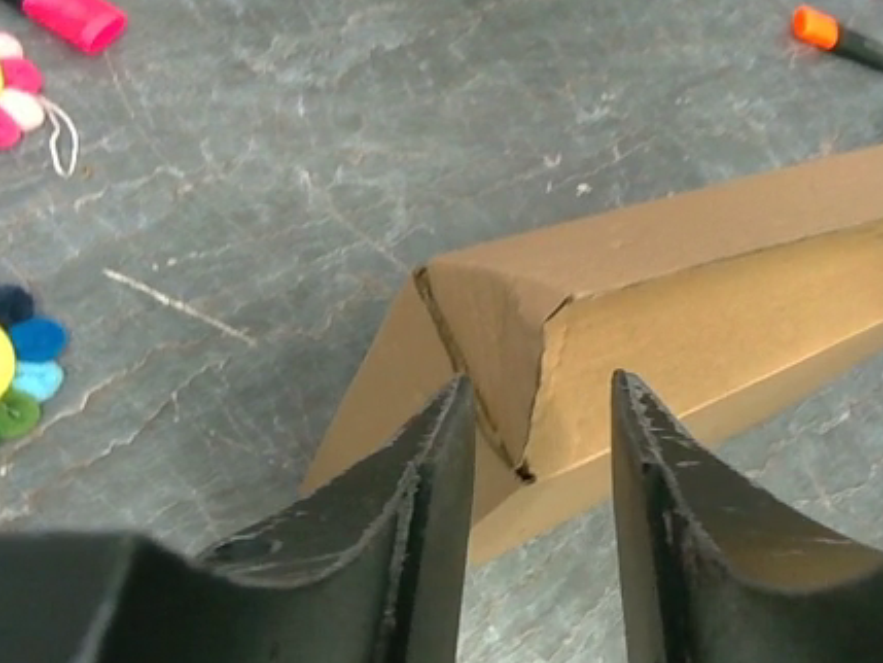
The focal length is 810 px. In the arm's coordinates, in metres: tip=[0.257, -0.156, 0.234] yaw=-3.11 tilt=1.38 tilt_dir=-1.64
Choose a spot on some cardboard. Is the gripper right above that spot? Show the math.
Cardboard: pixel (742, 291)
Going straight down, the gripper lands at: (305, 564)
Error right in the picture ≈ 0.081 m
Error up in the picture ≈ 0.055 m
Picture right, in the arm's axes = (cos(yaw), sin(yaw)) = (cos(-3.11), sin(-3.11)) = (-1.000, -0.032)
Picture up, in the arm's axes = (-sin(yaw), cos(yaw)) = (0.032, -1.000)
Move = error right × picture right + error up × picture up = 0.081 × (-1.000, -0.032) + 0.055 × (0.032, -1.000) = (-0.079, -0.058) m
Goal = tip + move = (0.257, -0.156) + (-0.079, -0.058) = (0.178, -0.214) m
Length of the move = √((-0.079)² + (-0.058)²) = 0.098 m
Lined up (within 0.02 m)? 0.098 ≥ 0.02, so no
